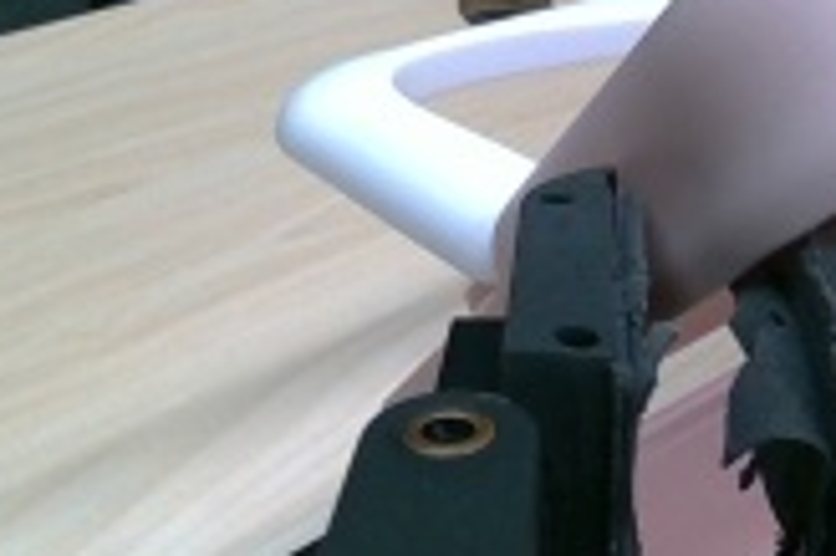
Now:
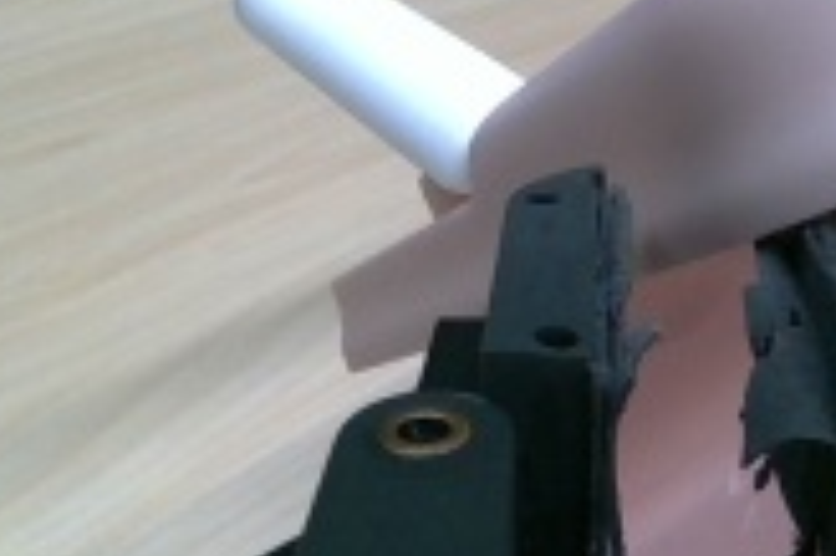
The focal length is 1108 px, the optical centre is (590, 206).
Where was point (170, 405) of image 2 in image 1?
[206, 475]
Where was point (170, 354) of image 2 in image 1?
[207, 420]
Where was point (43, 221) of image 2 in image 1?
[82, 274]
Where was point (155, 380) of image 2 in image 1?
[191, 447]
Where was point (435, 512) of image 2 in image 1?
on the gripper
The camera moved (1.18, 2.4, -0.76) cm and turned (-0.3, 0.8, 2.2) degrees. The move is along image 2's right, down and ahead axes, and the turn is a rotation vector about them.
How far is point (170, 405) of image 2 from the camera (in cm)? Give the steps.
In image 1: (206, 475)
Lens distortion: small
With the camera's turn undone = (206, 475) rotated by (0.3, -0.8, -2.2) degrees = (200, 485)
Disparity in y = 485 − 405 = 80 px
Pixels from centre = 485 − 206 = 279 px
Depth = (focal length × move down − pixels from centre × move ahead) / disparity = (1108 × 2.4 − 279 × (-0.76)) / 80 = (2659.2 − (-212.04)) / 80 = 2871.24 / 80 = 35.9 cm
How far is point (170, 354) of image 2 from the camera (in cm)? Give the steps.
In image 1: (207, 420)
Lens distortion: small
With the camera's turn undone = (207, 420) rotated by (0.3, -0.8, -2.2) degrees = (198, 430)
Disparity in y = 430 − 354 = 76 px
Pixels from centre = 430 − 206 = 224 px
Depth = (focal length × move down − pixels from centre × move ahead) / disparity = (1108 × 2.4 − 224 × (-0.76)) / 76 = (2659.2 − (-170.24)) / 76 = 2829.44 / 76 = 37.2 cm
